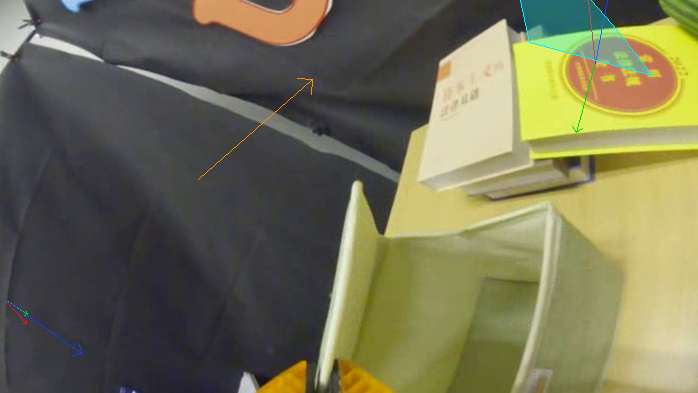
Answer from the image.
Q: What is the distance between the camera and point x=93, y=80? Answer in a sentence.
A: Point x=93, y=80 sits about 92.6 centimetres away.
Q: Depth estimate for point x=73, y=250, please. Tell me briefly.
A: Depth: 86.9 centimetres.
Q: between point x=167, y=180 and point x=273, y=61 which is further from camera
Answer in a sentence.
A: My answer is point x=167, y=180.
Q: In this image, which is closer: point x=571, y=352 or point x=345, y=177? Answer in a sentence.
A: Point x=571, y=352 is in front.
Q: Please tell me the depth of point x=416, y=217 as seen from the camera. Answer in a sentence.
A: It's about 69.7 centimetres away.
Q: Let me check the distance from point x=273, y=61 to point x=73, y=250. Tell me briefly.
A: ~91.2 centimetres
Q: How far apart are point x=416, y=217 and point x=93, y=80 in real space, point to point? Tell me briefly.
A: About 116.5 centimetres, straight-line.
